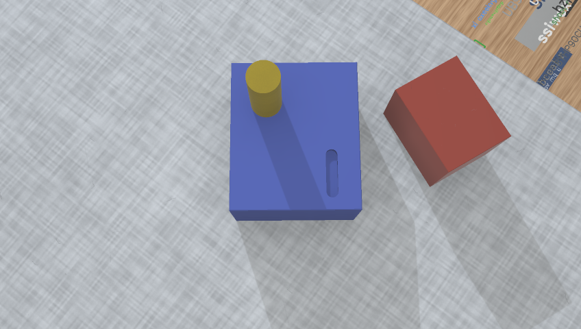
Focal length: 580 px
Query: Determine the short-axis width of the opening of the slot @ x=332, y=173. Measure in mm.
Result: 8
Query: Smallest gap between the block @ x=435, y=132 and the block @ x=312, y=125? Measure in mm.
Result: 25
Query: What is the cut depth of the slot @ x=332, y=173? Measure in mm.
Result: 3
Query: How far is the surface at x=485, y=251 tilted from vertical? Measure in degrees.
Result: 90
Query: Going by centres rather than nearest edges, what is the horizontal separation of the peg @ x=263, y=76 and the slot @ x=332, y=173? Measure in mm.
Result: 65
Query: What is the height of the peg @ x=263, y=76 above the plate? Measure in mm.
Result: 48
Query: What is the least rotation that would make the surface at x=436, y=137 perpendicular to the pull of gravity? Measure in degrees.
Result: 0
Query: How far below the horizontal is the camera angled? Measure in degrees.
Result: 77
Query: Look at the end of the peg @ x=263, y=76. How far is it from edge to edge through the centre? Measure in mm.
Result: 21
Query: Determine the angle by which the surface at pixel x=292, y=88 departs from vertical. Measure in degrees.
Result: 90
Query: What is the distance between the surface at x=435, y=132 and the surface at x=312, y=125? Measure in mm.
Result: 82
